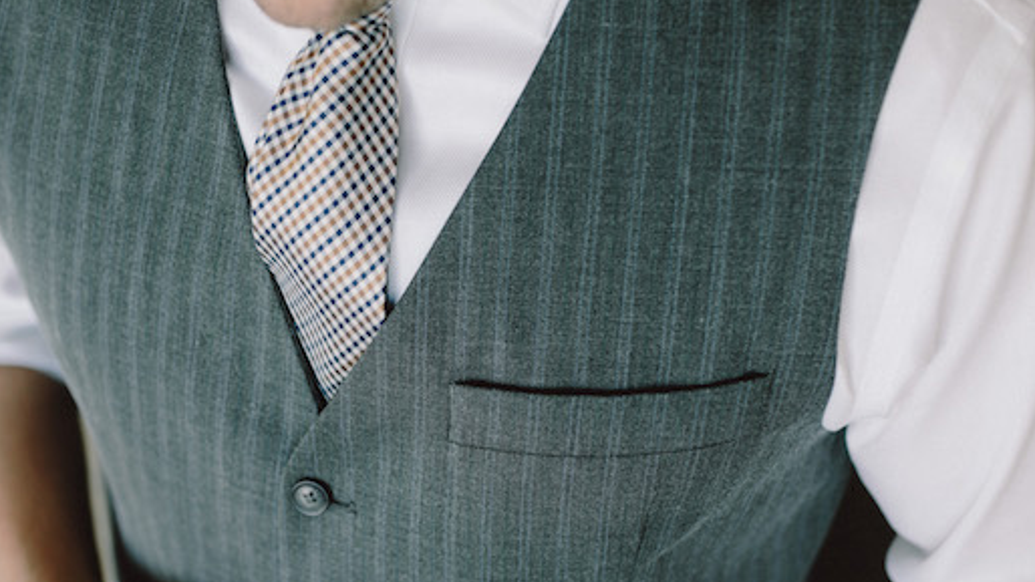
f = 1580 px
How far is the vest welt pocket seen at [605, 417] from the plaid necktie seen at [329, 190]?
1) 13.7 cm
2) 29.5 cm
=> 1)
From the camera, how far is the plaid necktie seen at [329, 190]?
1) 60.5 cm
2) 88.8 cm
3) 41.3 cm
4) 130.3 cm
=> 1)
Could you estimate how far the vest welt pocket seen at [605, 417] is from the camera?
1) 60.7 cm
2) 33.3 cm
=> 1)
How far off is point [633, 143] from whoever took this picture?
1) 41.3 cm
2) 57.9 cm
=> 2)
